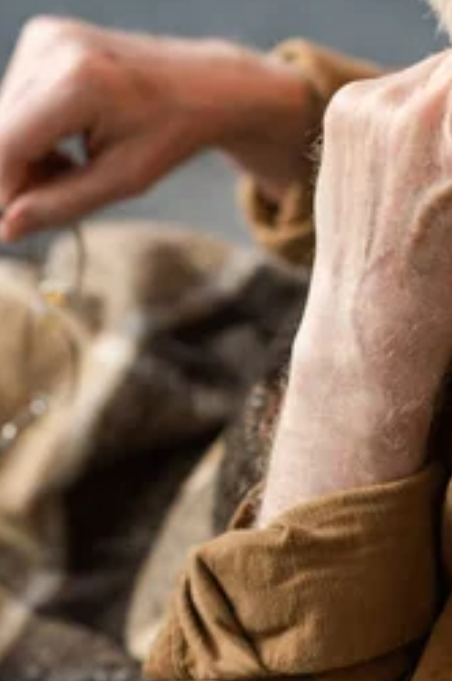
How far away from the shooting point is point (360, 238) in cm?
82

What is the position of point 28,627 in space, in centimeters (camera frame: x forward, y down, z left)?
(118, 18, 13)

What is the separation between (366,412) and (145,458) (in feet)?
1.65

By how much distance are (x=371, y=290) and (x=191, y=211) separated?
1.42m

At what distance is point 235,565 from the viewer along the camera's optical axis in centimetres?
82

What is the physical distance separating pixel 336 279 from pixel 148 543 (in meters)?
0.49

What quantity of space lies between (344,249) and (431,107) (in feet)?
0.26

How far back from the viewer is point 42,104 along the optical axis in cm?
117

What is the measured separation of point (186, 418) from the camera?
1.29 metres

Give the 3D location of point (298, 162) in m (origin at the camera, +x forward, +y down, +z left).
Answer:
(1.28, -0.12, -0.05)

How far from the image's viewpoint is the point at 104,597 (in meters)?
1.26

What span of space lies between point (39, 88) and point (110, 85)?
0.15ft

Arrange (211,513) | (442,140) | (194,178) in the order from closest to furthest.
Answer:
(442,140) < (211,513) < (194,178)

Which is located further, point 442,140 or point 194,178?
point 194,178

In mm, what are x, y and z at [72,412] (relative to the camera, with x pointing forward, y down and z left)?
(1279, 50, 107)

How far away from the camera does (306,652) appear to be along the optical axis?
2.64 ft

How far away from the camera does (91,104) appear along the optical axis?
47.0 inches

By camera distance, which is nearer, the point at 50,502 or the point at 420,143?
the point at 420,143

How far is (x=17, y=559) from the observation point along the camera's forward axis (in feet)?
4.22

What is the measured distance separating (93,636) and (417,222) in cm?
48

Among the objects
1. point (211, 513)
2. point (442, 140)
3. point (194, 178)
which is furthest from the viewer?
point (194, 178)

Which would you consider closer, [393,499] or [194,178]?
[393,499]

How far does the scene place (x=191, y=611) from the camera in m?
0.86
